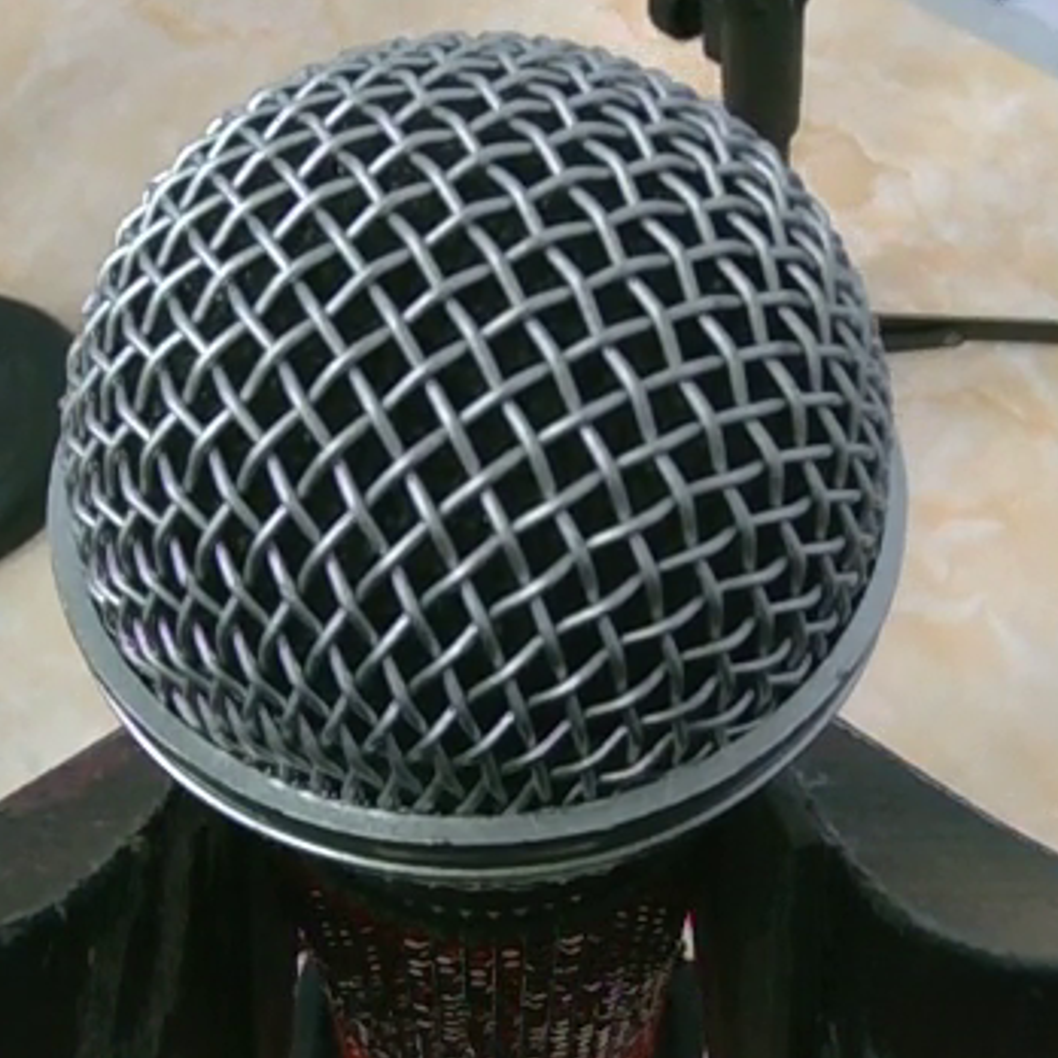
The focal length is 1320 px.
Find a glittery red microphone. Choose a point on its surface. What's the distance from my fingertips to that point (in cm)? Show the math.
Where the fingertips would meet: at (503, 631), depth ~ 14.9 cm
Glittery red microphone: at (478, 478), depth ~ 7.2 cm
Ahead = object depth - fingertip depth = 7.2 - 14.9 = -7.7 cm
Right of the fingertips ~ 0.1 cm
Down from the fingertips ~ -1.9 cm
Total distance = sqrt(ahead**2 + right**2 + down**2) = sqrt((-7.7)**2 + 0.1**2 + (-1.9)**2) = 7.9 cm
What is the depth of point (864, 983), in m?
0.068
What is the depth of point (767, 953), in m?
0.093
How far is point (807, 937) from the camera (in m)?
0.082
